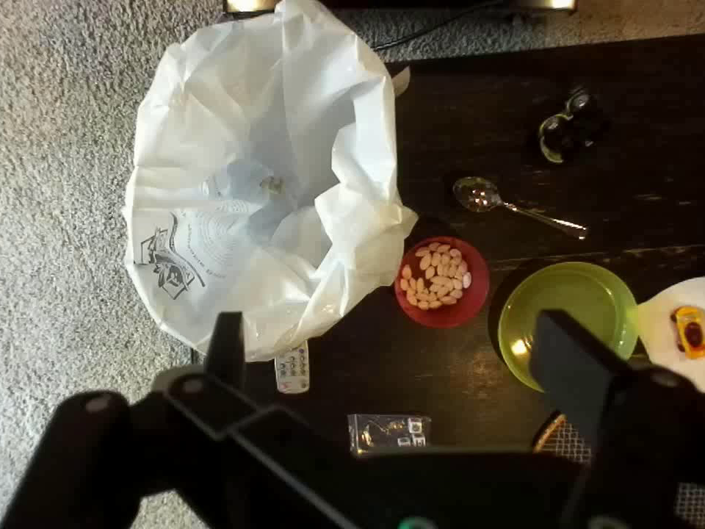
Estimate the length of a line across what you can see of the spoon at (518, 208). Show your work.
Physical size ≈ 19.0 cm
Endpoints: (453, 186), (587, 231)
Size in pixels = √((587 − 453)² + (231 − 186)²) = 141 px
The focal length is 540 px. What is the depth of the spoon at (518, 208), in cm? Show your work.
Distance from the camera = focal length × physical size ÷ size in pixels = 540 × 19.0 ÷ 141 = 72.8 cm
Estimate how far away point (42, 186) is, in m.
1.216
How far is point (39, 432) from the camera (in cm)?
129.7
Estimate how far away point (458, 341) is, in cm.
75.0
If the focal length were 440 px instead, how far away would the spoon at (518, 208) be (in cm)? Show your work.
Distance from the camera = focal length × physical size ÷ size in pixels = 440 × 19.0 ÷ 141 = 59.3 cm
